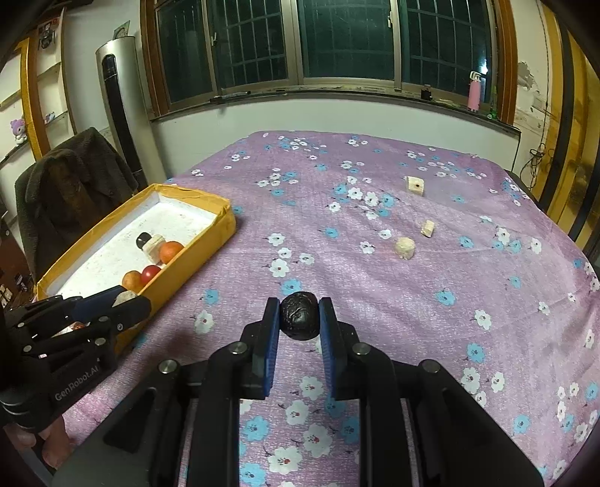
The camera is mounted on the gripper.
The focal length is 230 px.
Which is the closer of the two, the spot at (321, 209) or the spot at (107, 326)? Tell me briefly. The spot at (107, 326).
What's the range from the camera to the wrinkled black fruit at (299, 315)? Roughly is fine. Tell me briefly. 11 cm from the camera.
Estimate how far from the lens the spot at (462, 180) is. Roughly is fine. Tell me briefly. Roughly 36 cm from the viewpoint.
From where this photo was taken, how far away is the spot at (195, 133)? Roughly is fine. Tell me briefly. 148 cm.
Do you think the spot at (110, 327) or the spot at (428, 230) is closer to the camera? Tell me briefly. The spot at (110, 327), by the look of it.
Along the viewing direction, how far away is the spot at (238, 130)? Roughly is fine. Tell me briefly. 136 cm from the camera.
